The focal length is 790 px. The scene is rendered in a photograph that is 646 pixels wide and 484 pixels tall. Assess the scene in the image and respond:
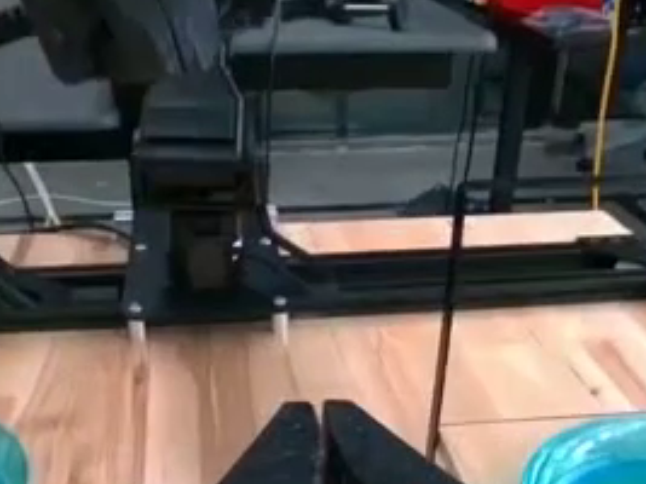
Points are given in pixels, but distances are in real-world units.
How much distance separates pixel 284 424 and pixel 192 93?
1.579 feet

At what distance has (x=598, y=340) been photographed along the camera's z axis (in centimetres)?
58.6

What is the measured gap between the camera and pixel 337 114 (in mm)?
3523

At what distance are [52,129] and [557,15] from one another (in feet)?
6.02

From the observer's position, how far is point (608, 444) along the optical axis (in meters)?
0.39

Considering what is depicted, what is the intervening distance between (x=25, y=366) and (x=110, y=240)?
0.690 ft

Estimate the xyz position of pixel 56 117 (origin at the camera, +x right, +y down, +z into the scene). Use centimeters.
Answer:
(-28.8, -13.4, 83.4)

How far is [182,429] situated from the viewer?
46.6cm

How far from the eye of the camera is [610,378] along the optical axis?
541mm

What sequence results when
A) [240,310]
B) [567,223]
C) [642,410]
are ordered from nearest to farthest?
[642,410]
[240,310]
[567,223]

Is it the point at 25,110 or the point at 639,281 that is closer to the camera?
the point at 639,281

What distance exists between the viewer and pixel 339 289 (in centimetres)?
61.3

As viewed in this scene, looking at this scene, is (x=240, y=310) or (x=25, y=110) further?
(x=25, y=110)

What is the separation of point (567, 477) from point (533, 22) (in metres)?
2.12

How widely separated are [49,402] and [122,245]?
242 millimetres

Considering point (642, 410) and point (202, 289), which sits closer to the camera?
point (642, 410)

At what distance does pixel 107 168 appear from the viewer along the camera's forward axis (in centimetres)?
87.1

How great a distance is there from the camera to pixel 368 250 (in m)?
0.69

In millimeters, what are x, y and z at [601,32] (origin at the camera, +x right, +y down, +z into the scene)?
(724, -547, 2191)

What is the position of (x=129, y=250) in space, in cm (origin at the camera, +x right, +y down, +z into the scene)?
(-17.5, 0.8, 69.5)

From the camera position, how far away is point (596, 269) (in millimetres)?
660

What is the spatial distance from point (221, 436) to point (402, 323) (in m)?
0.19

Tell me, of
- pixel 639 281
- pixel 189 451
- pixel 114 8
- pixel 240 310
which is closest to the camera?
pixel 114 8
